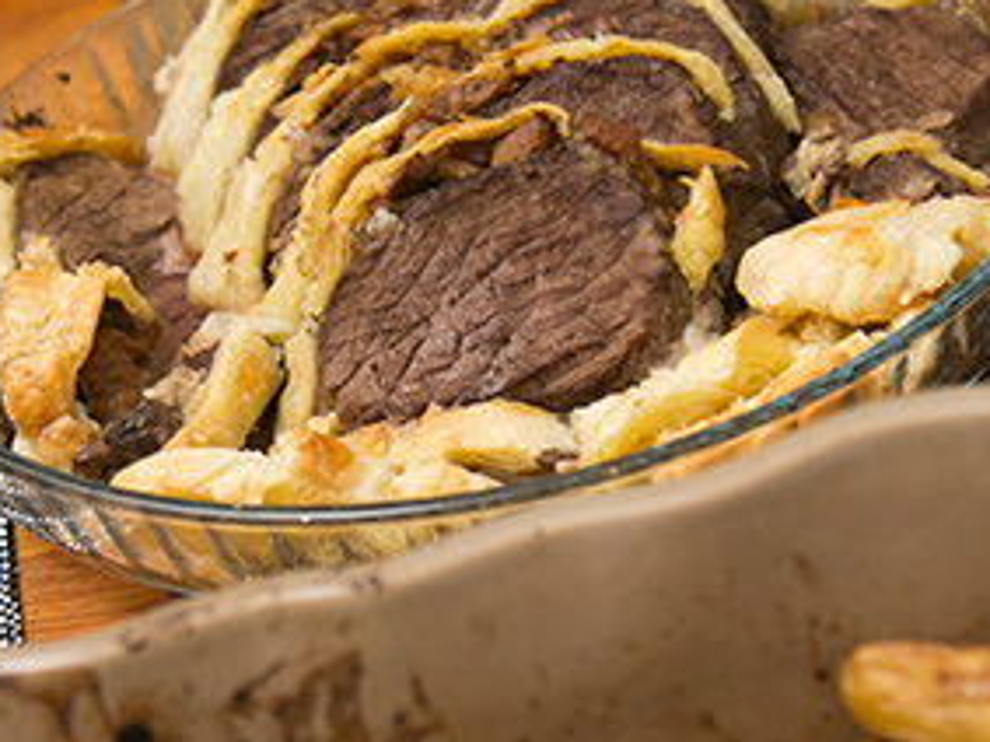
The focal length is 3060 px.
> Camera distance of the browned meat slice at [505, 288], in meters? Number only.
0.717
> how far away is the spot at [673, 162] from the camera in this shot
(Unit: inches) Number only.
28.6
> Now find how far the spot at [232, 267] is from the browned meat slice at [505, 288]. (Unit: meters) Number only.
0.079
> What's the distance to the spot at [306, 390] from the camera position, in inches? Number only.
28.6
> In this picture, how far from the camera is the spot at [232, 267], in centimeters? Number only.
75.7
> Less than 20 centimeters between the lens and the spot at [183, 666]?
no
